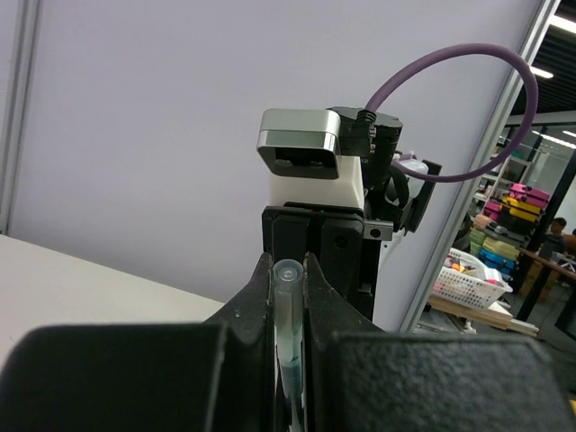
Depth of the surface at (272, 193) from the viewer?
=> 220 millimetres.
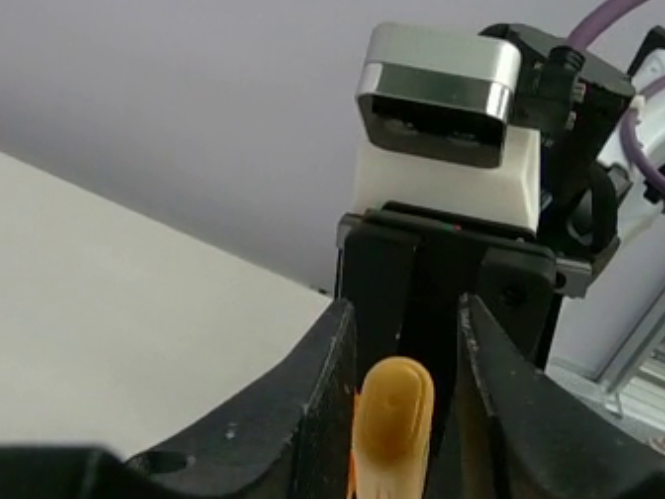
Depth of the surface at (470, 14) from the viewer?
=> 778 millimetres.
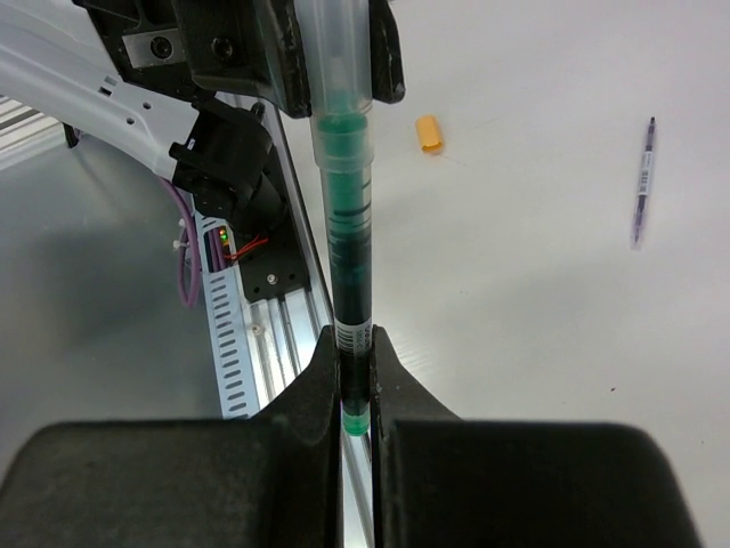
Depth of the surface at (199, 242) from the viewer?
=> 519 millimetres.
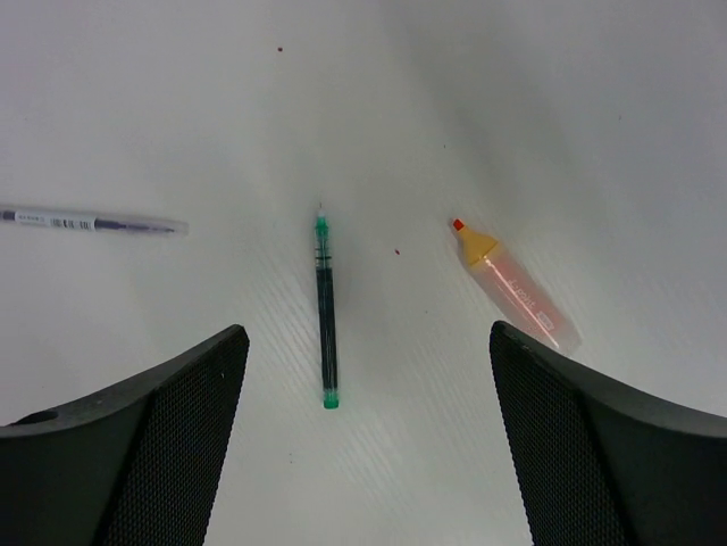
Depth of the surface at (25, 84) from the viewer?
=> 263 millimetres.
